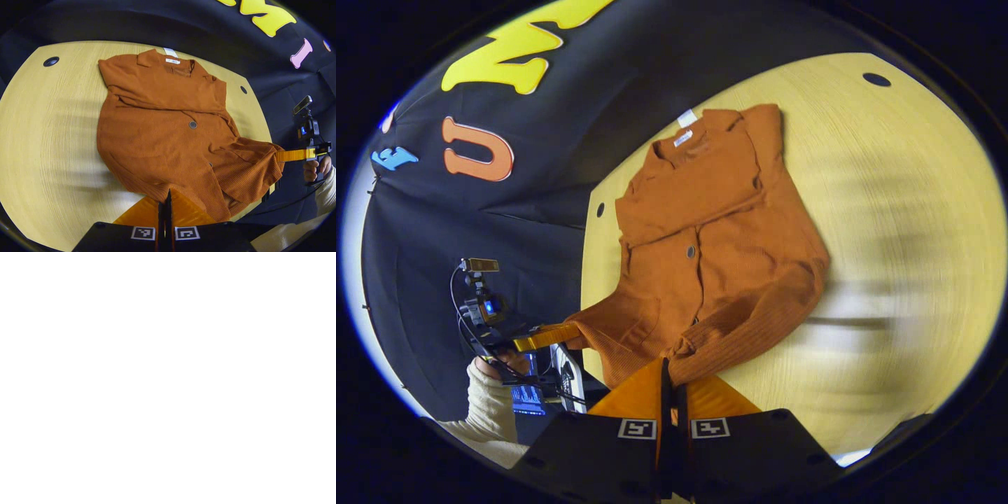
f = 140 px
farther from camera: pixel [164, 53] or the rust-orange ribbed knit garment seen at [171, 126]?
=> pixel [164, 53]
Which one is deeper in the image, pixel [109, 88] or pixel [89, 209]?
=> pixel [109, 88]
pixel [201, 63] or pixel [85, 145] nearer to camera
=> pixel [85, 145]
